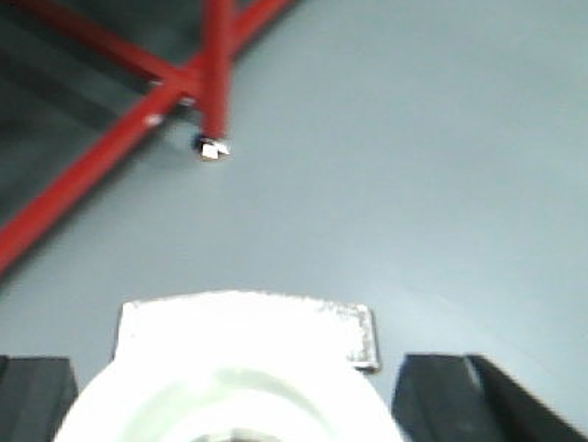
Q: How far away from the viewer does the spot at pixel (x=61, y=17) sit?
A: About 1.7 metres
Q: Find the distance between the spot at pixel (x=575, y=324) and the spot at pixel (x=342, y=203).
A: About 0.5 metres
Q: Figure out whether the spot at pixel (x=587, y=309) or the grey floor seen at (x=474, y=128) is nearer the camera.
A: The spot at pixel (x=587, y=309)
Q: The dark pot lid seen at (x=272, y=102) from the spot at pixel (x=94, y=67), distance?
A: No dark pot lid visible
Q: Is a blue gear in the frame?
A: No
